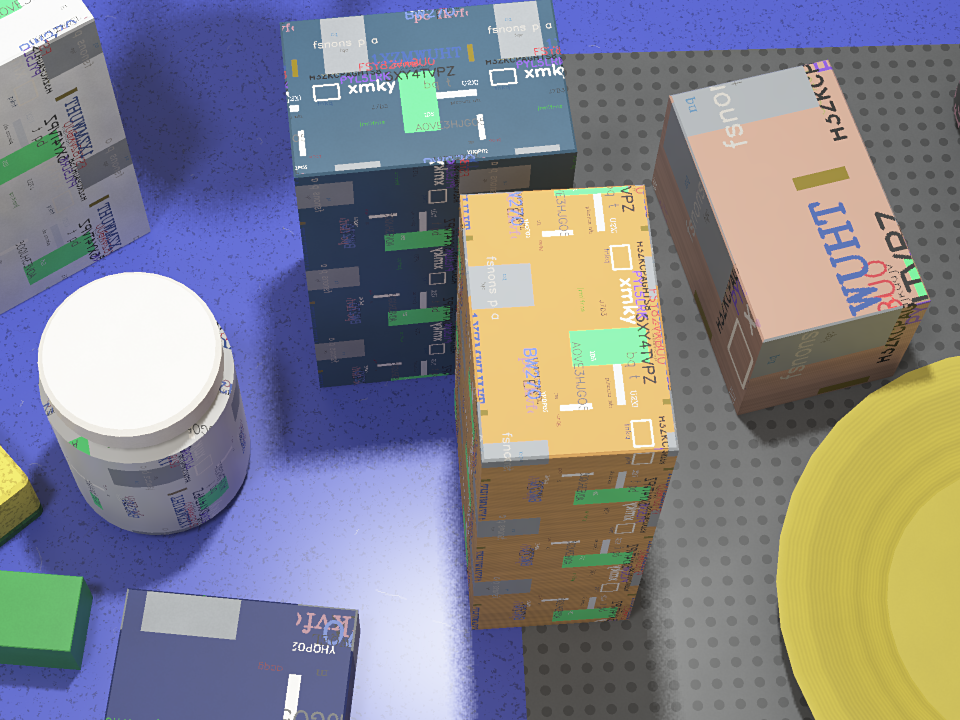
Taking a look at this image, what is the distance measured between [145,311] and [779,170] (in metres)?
0.259

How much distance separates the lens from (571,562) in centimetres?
70.3

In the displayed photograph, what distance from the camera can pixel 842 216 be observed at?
77.1 cm

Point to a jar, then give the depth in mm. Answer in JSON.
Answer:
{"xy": [145, 402], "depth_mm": 697}

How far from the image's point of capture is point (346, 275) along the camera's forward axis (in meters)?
0.724

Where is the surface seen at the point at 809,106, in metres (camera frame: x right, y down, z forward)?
(0.135, -0.104, 0.793)

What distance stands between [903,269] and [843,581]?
0.411 feet

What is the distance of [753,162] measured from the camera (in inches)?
30.74

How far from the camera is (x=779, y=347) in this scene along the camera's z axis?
756 mm

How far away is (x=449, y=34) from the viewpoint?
2.239 ft

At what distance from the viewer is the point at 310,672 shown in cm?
73.0

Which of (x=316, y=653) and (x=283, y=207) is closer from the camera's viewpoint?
(x=316, y=653)

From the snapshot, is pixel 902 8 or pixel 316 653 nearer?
pixel 316 653

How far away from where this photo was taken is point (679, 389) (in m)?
0.815

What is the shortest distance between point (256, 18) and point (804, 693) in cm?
39.3

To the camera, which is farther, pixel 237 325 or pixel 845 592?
pixel 237 325

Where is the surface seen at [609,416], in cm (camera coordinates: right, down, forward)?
(4.1, 1.8, 61.8)

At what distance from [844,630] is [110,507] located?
291 mm
